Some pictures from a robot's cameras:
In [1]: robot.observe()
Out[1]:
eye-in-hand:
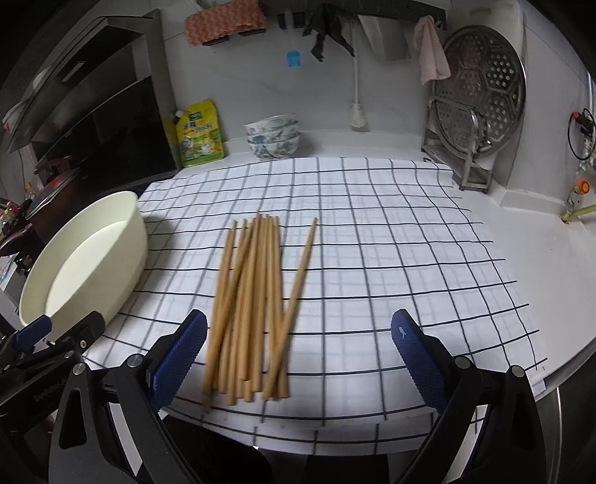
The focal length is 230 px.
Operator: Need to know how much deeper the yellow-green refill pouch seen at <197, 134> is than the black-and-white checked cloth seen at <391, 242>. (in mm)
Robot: Close to 238 mm.
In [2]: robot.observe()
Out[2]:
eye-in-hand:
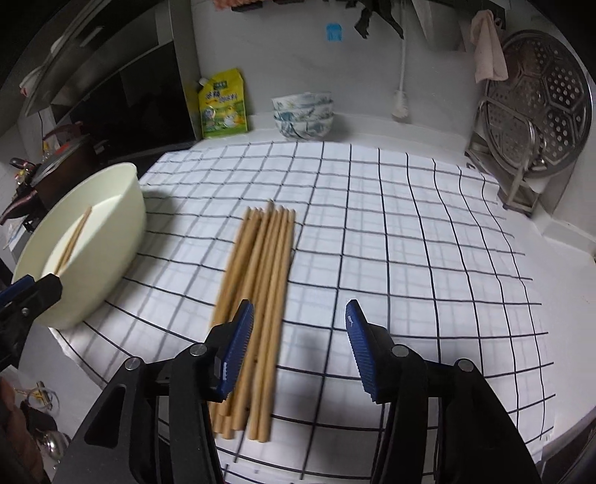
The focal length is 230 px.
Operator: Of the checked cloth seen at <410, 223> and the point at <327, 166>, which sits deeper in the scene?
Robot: The point at <327, 166>, it's more distant.
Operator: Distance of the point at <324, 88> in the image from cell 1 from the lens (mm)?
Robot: Estimated at 443 mm.
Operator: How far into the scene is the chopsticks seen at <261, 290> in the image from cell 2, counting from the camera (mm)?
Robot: It's roughly 198 mm from the lens.
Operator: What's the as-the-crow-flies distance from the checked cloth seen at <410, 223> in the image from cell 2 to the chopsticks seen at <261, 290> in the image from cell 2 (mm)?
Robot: Roughly 188 mm in a straight line.
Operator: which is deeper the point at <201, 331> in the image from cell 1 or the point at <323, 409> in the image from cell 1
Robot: That would be the point at <323, 409> in the image from cell 1.
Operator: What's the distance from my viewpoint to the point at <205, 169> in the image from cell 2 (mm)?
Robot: Looks like 366 mm.
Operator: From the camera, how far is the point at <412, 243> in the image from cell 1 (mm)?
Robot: The point at <412, 243> in the image from cell 1 sits about 268 mm away.
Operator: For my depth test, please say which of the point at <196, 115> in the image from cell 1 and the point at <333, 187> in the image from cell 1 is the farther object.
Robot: The point at <196, 115> in the image from cell 1 is farther.
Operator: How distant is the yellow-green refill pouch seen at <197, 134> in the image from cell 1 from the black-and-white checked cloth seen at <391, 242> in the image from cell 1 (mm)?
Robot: 549 mm or so.
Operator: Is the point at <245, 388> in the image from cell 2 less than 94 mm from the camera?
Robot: No
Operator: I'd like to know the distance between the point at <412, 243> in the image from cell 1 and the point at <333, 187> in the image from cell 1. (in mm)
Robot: It's about 172 mm.
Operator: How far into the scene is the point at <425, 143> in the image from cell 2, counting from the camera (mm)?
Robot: 427 mm, roughly.
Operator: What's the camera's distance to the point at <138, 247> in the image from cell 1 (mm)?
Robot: Roughly 250 mm from the viewpoint.
